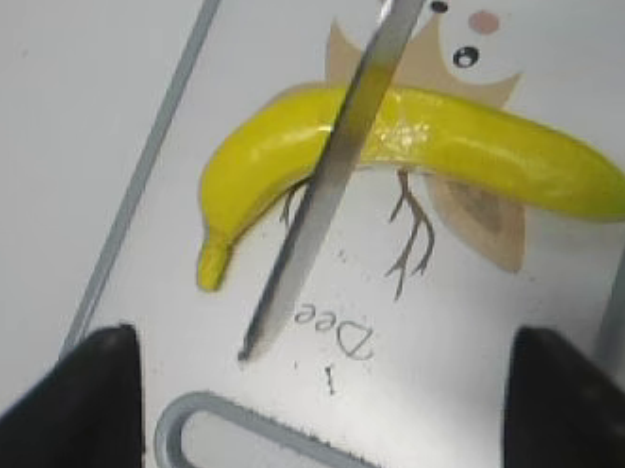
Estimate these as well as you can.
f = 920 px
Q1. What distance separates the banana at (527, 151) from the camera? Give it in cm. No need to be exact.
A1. About 35 centimetres

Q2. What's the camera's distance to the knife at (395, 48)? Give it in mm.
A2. About 397 millimetres

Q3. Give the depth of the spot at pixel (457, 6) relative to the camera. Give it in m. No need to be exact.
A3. About 0.39 metres

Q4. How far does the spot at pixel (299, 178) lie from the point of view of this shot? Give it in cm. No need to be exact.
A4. About 39 centimetres

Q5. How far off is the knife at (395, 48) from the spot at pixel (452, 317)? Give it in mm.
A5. About 117 millimetres

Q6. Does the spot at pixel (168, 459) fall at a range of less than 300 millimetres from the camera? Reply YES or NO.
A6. NO

